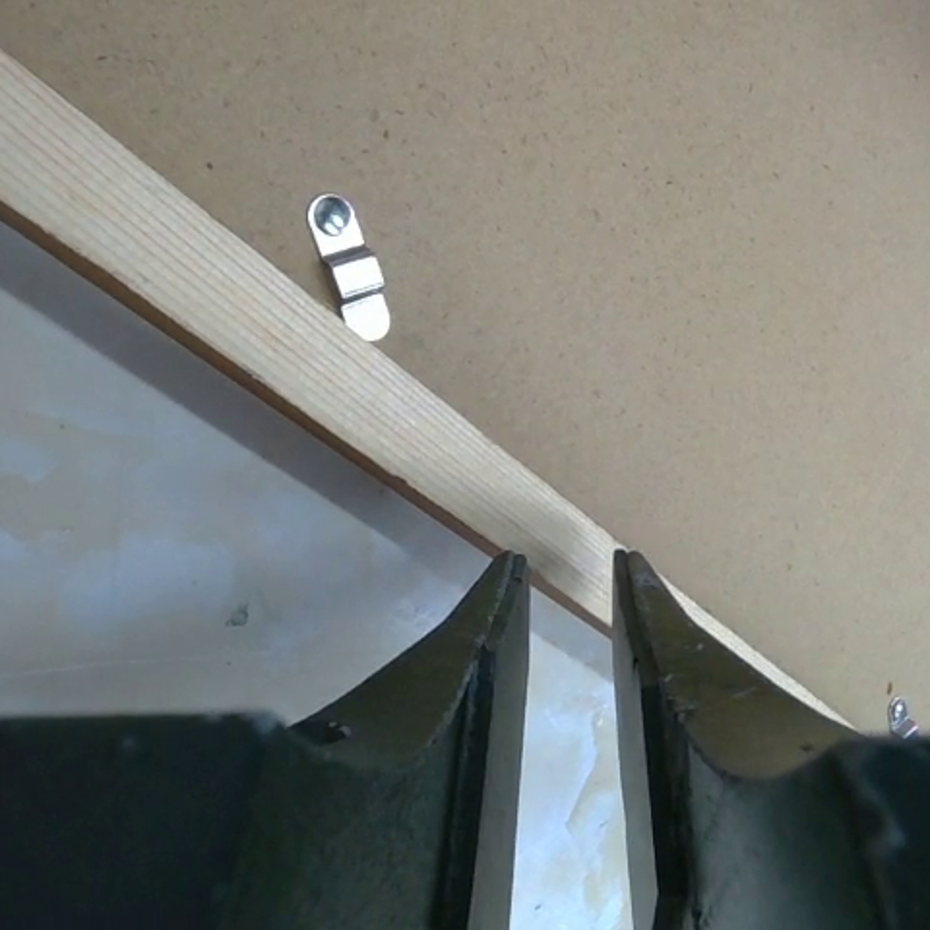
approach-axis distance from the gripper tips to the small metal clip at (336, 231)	0.031 m
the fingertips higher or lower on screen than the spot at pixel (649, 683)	Higher
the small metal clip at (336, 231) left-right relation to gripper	Left
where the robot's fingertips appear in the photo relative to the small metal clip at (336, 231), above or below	Below
